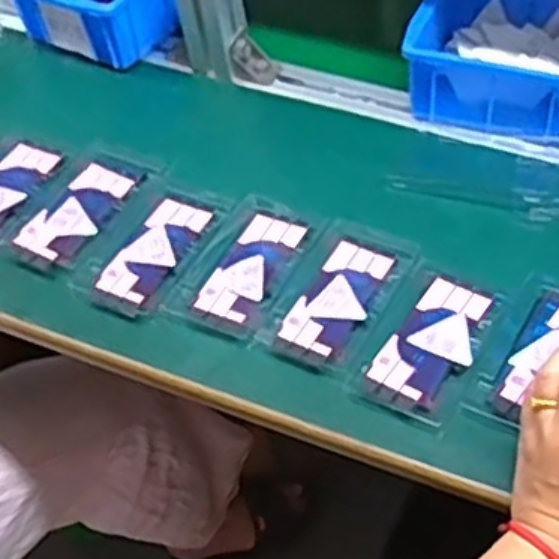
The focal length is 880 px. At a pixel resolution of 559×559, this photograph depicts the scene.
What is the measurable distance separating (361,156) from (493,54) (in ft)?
0.471

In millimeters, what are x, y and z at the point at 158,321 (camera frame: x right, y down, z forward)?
(-86, 32, 637)

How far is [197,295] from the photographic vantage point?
642mm

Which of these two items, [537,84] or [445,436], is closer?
[445,436]

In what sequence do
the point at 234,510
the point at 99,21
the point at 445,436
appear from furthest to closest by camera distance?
the point at 234,510 > the point at 99,21 > the point at 445,436

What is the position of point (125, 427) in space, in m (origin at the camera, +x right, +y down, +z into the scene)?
(-0.161, 0.156, 0.917)

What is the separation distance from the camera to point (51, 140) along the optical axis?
0.788 m

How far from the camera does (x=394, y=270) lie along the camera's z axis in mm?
639

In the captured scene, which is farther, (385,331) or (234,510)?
(234,510)

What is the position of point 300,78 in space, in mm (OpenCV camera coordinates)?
(20, -172, 812)

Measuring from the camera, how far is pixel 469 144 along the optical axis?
0.728 metres

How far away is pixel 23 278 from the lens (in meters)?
0.676

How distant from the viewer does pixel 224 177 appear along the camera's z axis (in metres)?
0.736

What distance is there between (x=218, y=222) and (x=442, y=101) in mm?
209

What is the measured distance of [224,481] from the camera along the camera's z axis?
1.161 m

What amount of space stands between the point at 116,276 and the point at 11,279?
0.080 metres

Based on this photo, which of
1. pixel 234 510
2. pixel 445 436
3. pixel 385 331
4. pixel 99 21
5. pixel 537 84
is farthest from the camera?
pixel 234 510

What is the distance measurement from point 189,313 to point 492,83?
29.6 centimetres

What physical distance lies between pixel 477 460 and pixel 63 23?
553 millimetres

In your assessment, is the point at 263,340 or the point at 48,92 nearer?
the point at 263,340

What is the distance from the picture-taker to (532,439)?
0.485 m

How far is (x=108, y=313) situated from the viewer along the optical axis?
2.123 feet

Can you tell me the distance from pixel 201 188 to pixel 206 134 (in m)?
0.058
